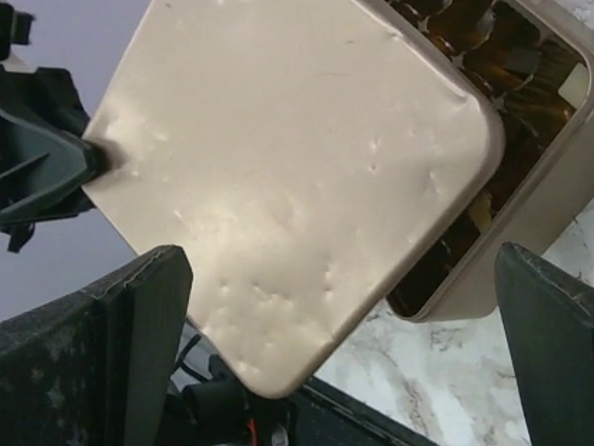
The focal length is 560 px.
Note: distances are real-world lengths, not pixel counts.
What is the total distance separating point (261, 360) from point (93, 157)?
142 millimetres

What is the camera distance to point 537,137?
27.3 centimetres

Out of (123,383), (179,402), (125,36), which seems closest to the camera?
(123,383)

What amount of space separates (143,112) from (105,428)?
0.22 m

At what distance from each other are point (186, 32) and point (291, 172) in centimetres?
8.9

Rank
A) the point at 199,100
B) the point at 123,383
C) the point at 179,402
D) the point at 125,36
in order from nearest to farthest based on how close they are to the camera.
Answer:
the point at 123,383 < the point at 199,100 < the point at 179,402 < the point at 125,36

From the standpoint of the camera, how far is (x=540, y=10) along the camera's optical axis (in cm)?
25.8

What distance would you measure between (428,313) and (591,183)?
113 millimetres

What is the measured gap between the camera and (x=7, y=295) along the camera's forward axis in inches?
30.56

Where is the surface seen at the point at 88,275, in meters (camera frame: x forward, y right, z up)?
(0.820, -0.287, -0.071)

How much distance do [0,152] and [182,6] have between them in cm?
15.9

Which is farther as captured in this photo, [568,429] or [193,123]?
[193,123]

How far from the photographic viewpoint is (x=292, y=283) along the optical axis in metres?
0.27

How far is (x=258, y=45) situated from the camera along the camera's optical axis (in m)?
0.26

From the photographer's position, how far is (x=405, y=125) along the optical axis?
22.5 centimetres

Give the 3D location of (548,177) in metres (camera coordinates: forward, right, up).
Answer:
(0.256, 0.120, 0.021)

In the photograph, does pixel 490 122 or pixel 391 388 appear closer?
pixel 490 122

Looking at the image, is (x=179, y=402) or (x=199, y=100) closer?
(x=199, y=100)

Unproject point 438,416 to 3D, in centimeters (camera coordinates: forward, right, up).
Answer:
(38.1, 9.7, -13.2)

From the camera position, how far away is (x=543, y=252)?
0.31 metres

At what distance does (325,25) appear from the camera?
0.776ft

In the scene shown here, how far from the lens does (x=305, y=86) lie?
9.72 inches

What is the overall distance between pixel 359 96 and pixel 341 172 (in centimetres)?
3.4
